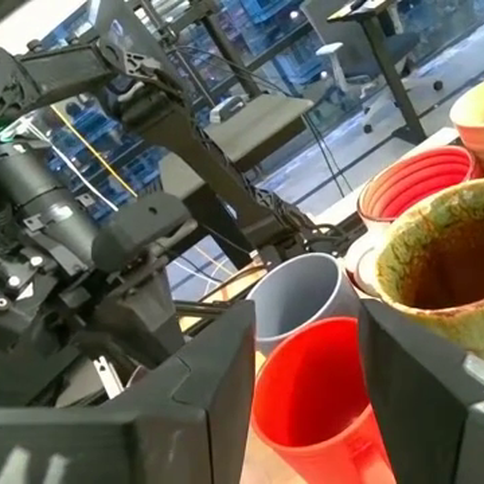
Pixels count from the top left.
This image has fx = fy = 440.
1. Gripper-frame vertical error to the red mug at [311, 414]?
Down by 151 mm.
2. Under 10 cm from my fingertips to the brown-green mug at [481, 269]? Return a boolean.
False
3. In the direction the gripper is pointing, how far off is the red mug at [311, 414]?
133 mm.
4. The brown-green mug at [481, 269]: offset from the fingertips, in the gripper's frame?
Right by 122 mm, then down by 56 mm, then forward by 155 mm.
